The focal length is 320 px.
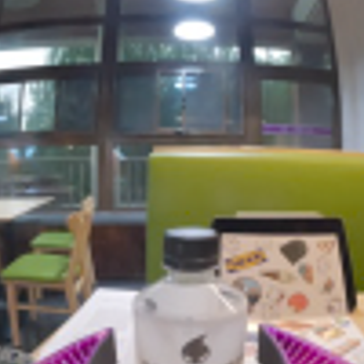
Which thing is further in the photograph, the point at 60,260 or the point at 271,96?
the point at 271,96

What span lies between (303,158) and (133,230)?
180.7 centimetres

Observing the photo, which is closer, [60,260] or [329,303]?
[329,303]

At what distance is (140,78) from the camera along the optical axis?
112.78 inches

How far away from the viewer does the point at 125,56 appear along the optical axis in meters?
2.85

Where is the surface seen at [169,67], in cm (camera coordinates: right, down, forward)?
(-12.2, -108.1, 285.9)

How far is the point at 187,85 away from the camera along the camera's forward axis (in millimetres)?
2868

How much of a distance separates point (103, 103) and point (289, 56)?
1840mm

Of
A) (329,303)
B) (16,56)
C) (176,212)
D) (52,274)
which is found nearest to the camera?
(329,303)

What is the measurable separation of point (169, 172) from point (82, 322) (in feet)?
2.84

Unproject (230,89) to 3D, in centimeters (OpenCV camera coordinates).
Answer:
(45.3, -87.3, 286.7)

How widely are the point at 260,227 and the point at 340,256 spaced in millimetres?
157

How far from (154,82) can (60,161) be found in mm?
1167

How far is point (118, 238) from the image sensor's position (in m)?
2.63

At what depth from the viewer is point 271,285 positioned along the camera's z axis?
487 mm

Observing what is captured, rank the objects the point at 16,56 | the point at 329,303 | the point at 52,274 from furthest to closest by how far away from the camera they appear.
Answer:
the point at 16,56
the point at 52,274
the point at 329,303

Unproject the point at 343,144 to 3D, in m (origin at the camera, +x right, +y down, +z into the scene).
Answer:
(1.530, -0.390, 2.735)

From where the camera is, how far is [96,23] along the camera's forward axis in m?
2.82

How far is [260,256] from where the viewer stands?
1.707 ft

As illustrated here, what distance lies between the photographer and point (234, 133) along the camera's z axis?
2.88 metres

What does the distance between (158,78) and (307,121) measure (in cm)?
146.9

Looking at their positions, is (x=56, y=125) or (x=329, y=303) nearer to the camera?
(x=329, y=303)

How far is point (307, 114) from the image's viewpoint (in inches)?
112.49
